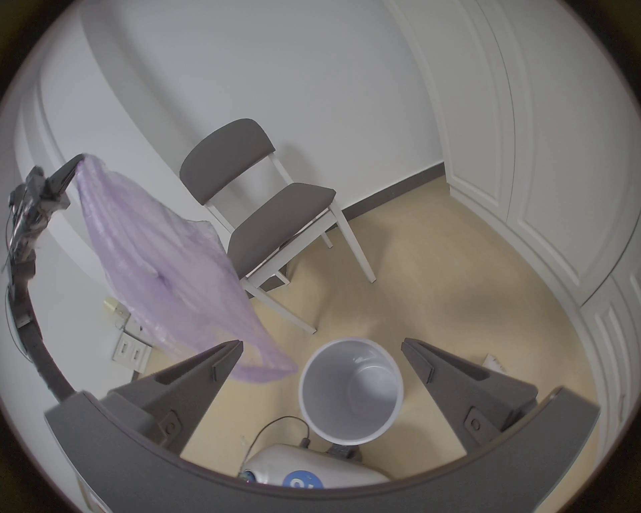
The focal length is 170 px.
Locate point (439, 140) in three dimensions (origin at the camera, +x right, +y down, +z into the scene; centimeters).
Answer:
(68.8, -67.3, 75.0)

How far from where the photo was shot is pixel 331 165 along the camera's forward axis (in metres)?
0.85

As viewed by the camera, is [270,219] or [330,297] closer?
[270,219]

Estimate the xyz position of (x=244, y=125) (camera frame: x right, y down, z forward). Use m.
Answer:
(-0.296, -0.516, 0.540)

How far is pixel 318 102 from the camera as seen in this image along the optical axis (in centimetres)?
63.4

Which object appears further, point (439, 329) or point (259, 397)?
point (259, 397)

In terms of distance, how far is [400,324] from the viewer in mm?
541

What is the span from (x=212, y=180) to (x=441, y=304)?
95.6 cm

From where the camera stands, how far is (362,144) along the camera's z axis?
2.561 feet

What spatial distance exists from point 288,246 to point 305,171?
575 millimetres

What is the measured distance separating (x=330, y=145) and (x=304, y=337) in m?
0.91

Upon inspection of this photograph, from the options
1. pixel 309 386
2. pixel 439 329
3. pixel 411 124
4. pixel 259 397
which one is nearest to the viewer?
pixel 309 386

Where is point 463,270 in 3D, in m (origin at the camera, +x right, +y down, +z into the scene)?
(0.529, 0.048, 0.525)

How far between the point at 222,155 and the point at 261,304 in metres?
0.80

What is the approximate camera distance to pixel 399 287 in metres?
0.63

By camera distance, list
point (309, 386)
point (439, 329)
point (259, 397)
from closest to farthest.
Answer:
point (309, 386), point (439, 329), point (259, 397)

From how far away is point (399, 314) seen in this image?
564mm

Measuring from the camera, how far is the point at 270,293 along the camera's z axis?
1003 mm

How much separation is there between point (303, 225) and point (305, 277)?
540 millimetres

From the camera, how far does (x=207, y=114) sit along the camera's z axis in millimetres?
592

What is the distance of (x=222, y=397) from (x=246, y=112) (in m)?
1.42

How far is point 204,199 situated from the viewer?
23.78 inches

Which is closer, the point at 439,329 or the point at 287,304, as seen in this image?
the point at 439,329
